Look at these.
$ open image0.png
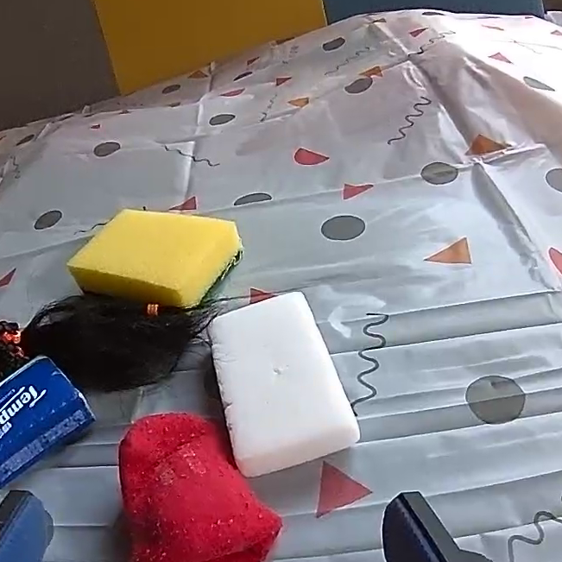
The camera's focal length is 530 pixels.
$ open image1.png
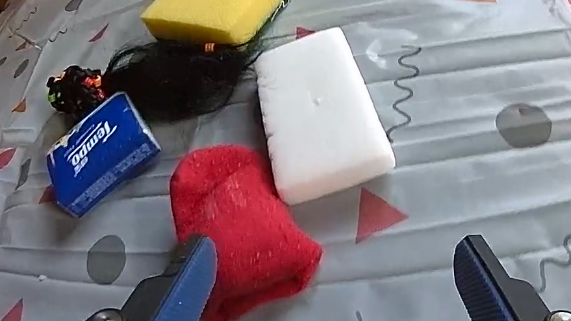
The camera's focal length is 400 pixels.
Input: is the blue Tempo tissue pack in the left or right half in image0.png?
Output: left
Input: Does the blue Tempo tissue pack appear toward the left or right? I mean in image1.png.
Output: left
